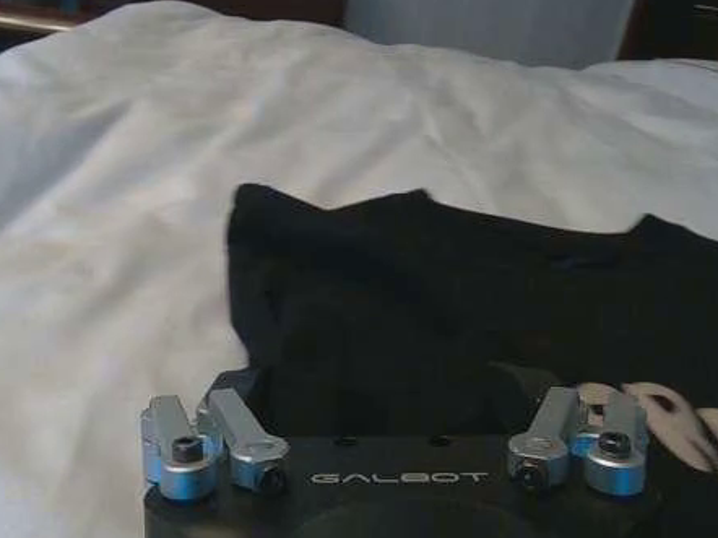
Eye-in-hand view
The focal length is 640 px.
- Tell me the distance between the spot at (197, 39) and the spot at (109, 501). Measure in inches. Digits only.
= 38.9
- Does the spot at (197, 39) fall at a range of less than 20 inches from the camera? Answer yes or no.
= no
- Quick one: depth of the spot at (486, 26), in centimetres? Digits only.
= 333.4
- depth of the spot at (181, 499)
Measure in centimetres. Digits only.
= 12.9
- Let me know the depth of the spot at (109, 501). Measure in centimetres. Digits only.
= 19.5
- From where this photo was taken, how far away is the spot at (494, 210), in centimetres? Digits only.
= 46.3
